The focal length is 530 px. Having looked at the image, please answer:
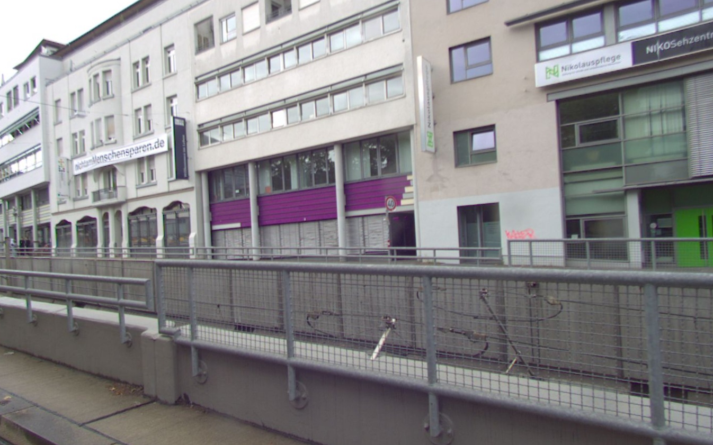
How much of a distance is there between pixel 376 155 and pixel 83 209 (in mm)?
25625

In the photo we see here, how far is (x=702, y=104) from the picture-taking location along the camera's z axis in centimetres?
1977

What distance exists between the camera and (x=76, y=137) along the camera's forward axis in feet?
140

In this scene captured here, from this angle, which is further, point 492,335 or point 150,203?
point 150,203

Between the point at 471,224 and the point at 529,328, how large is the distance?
17451mm

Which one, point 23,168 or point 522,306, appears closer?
point 522,306

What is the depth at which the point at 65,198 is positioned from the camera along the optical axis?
1680 inches

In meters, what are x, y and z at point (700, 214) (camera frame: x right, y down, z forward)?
(12.33, -0.24, 20.96)

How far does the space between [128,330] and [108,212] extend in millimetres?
23871

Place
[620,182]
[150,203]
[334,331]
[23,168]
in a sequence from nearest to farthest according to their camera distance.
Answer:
[334,331] → [620,182] → [150,203] → [23,168]

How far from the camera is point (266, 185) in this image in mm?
31873

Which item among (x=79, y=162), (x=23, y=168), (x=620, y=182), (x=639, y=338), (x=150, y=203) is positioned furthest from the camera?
(x=23, y=168)

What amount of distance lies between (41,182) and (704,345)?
4984 cm

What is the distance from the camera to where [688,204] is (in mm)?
21176

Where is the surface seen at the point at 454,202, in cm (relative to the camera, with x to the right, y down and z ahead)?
(422, -84, 2395)

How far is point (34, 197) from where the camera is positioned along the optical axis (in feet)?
159

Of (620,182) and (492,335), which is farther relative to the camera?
(620,182)

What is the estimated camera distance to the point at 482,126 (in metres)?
23.4

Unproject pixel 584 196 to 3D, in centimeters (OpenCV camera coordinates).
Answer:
(870, -96, 2174)

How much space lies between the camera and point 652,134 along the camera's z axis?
20646 mm

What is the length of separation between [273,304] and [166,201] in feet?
78.5

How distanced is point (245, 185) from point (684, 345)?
3120cm

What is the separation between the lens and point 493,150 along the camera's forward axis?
23365 mm
